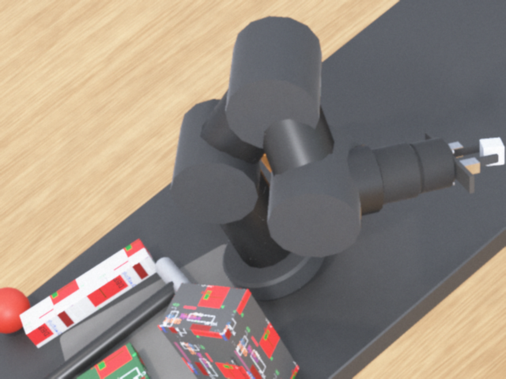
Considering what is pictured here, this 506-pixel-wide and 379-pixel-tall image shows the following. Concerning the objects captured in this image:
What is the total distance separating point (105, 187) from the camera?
9.932 ft

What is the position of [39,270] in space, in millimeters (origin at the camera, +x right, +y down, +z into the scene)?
(-513, 195, 2906)

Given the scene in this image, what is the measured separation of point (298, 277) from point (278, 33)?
0.34 m

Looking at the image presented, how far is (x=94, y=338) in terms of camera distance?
168.7 centimetres

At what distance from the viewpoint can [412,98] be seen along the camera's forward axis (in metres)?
1.76

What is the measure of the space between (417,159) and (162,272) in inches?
17.37

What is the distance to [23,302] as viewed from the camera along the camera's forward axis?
5.717 ft

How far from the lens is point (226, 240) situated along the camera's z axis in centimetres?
171.5

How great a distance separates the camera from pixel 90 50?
11.537 ft

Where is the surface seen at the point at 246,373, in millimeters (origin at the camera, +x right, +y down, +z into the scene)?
(-8, 217, 1417)

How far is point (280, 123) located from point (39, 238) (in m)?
1.72

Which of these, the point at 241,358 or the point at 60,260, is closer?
the point at 241,358

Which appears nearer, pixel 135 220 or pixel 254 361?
pixel 254 361

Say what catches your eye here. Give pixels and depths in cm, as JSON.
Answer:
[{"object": "block", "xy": [492, 148], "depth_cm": 145.9}, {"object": "hammer", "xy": [124, 323], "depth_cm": 164.6}]

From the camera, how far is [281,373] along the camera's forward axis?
1.46 metres

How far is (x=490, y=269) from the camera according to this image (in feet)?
7.66

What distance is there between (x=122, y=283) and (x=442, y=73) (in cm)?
55.8

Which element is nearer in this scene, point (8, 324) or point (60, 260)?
point (8, 324)
